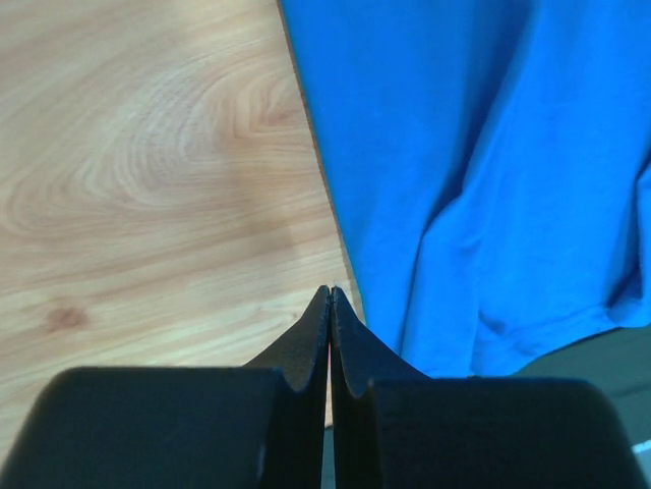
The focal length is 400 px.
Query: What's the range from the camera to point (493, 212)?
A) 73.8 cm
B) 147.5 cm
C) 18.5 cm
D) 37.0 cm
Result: C
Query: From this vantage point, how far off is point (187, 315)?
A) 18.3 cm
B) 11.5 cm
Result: A
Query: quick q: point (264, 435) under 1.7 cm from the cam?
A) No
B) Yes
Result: A
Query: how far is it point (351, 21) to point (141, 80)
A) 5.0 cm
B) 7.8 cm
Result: B
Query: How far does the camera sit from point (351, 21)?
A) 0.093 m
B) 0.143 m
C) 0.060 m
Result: B
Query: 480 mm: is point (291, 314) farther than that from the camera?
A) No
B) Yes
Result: A
